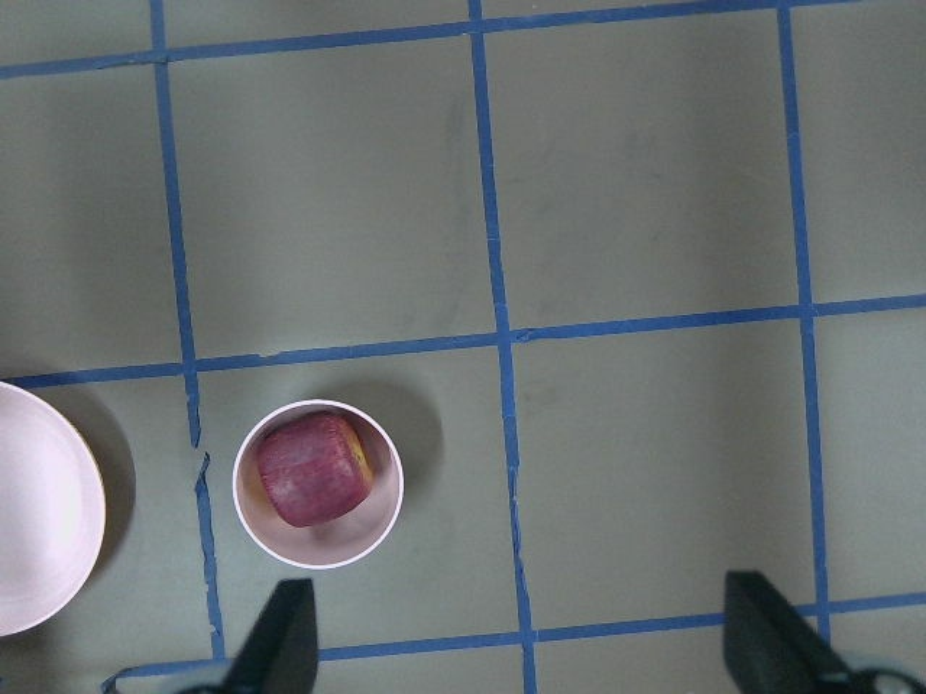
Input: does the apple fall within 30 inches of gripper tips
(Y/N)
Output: Y
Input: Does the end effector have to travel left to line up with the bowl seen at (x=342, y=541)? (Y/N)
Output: Y
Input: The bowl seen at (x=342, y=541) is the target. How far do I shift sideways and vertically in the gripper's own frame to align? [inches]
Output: It's 4.2 inches to the left and 4.7 inches down in the gripper's frame.
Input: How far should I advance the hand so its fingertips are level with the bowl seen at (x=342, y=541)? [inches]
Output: 12.7 inches or so.
